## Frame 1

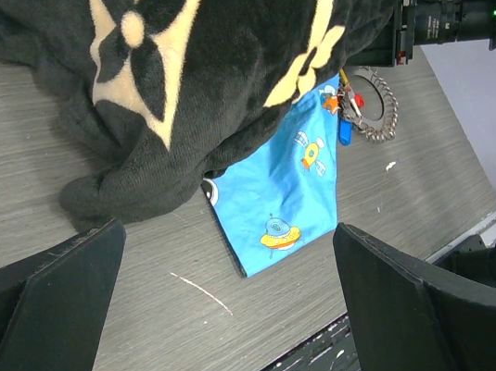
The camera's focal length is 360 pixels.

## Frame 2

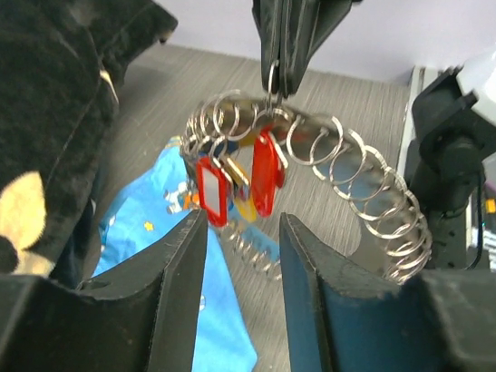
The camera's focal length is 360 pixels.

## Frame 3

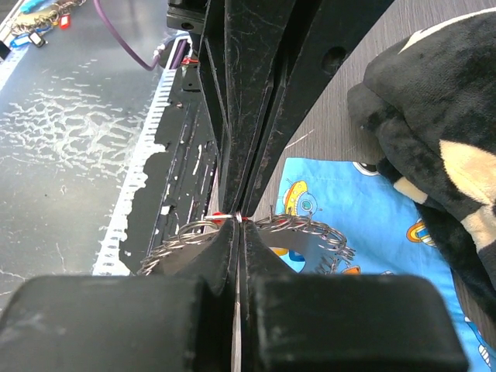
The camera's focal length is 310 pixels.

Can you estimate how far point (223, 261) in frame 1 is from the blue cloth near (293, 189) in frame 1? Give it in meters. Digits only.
0.125
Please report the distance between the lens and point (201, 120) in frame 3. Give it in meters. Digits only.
0.461
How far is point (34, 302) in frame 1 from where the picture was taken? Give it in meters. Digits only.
0.080
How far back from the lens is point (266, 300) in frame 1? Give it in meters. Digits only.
0.398
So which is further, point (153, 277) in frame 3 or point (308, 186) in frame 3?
point (308, 186) in frame 3
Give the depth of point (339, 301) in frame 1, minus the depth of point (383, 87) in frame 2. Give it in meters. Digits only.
-0.147
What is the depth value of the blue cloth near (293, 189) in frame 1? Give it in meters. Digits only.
0.443
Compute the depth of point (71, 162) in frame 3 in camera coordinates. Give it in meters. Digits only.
0.463
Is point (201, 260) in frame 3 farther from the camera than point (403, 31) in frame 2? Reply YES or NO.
NO.
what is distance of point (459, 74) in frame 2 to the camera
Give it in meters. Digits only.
0.320
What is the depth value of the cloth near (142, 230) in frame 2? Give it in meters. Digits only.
0.373
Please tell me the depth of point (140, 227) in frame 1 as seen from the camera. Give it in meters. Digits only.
0.353
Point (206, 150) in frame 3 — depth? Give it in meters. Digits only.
0.435
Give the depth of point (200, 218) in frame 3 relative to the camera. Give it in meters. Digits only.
0.386
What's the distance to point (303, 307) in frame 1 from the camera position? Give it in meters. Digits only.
0.419
